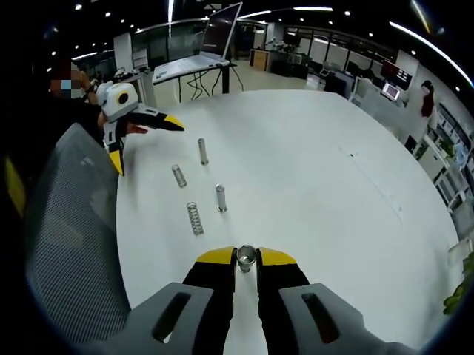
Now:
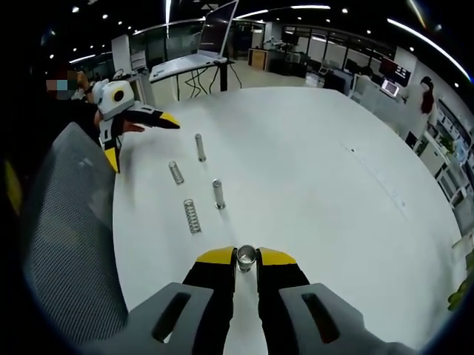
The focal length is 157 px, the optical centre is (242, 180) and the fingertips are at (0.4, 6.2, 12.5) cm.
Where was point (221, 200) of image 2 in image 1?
[223, 204]
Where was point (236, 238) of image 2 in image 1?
[237, 240]
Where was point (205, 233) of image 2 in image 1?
[207, 235]
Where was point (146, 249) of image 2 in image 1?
[149, 250]
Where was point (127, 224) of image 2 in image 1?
[130, 225]
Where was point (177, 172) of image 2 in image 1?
[180, 175]
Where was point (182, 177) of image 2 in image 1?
[185, 180]
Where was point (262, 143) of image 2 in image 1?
[263, 147]
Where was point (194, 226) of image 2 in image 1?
[197, 228]
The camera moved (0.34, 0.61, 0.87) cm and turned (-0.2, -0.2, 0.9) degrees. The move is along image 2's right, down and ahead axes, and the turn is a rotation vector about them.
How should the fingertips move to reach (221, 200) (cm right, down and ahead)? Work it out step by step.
Same point in image 1: (223, 204)
Lens distortion: small
With the camera's turn undone = (223, 204) rotated by (0.2, 0.2, -0.9) degrees = (224, 204)
Shift in y = 204 - 200 = 4 px, too small to triangulate
Depth ≈ 22.5 cm
Right of the camera ≈ -3.2 cm
Down from the camera ≈ 2.9 cm
From the fingertips = (right, down, depth) - fingertips = (-3.2, 2.9, 22.5) - (0.4, 6.2, 12.5) = (-3.6, -3.3, 10.0) cm
Between the fingers? no
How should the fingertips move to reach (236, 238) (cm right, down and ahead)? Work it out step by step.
Same point in image 1: (237, 240)
Lens distortion: small
With the camera's turn undone = (237, 240) rotated by (0.2, 0.2, -0.9) degrees = (238, 239)
Shift in x = 238 - 236 = 2 px, too small to triangulate
Depth ≈ 21.0 cm
Right of the camera ≈ -0.9 cm
Down from the camera ≈ 8.1 cm
From the fingertips = (right, down, depth) - fingertips = (-0.9, 8.1, 21.0) - (0.4, 6.2, 12.5) = (-1.3, 1.9, 8.5) cm
Between the fingers? no
